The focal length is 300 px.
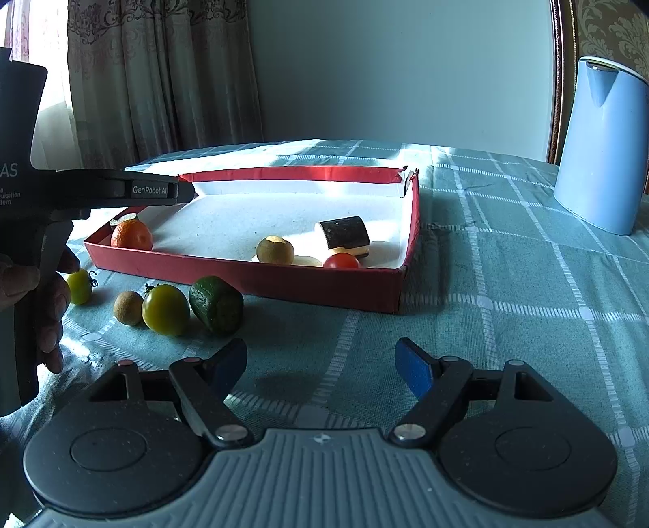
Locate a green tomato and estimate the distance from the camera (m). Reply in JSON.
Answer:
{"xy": [164, 309], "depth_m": 0.174}

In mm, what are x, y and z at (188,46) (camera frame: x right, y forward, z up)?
(-498, 828, 838)

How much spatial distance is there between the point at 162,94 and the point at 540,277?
118.7 centimetres

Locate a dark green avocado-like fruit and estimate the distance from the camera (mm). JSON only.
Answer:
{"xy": [216, 305], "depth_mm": 175}

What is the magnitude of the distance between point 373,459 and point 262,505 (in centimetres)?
2.2

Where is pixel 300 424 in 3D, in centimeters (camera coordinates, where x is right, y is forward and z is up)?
(-0.9, 13.1, -7.3)

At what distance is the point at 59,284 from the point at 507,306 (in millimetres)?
289

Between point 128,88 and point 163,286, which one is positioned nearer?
point 163,286

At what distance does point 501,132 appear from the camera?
828 mm

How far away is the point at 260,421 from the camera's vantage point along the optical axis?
134mm

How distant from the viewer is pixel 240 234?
293mm

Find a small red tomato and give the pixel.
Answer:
(342, 261)

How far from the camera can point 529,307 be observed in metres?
0.178

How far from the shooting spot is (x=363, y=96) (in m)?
1.026

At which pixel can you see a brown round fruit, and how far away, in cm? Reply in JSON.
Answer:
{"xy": [275, 252], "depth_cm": 22.2}

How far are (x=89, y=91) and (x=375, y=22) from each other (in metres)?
1.040

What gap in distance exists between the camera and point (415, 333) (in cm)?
17.6

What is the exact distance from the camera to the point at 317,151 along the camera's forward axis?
1.780 feet

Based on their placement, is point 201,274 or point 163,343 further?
point 201,274

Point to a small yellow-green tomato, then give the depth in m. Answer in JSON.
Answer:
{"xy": [80, 286], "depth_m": 0.212}

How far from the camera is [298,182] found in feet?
1.167

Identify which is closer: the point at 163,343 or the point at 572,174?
the point at 163,343

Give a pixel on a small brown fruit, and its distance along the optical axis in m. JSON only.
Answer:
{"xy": [127, 307], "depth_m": 0.189}
